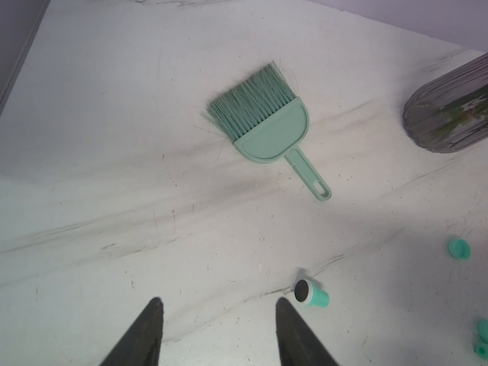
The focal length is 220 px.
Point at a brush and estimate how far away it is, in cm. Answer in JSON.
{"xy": [260, 113], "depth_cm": 30.1}
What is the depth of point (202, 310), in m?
0.246
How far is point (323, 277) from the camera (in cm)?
27.1
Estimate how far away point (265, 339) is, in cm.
24.7
